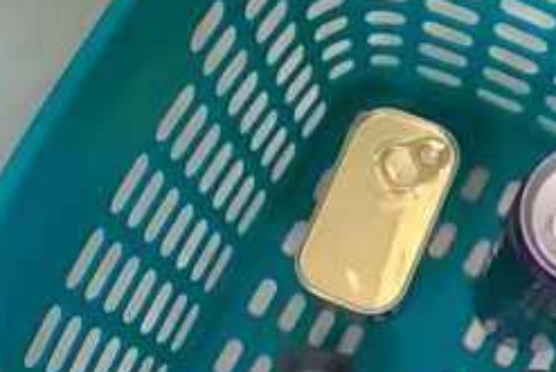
the gold tin at (377, 213) aperture needed = 2.1 inches.
the gold tin at (377, 213) real-world length = 4.0 inches.
the gold tin at (377, 213) z distance from camera = 16.8 inches.
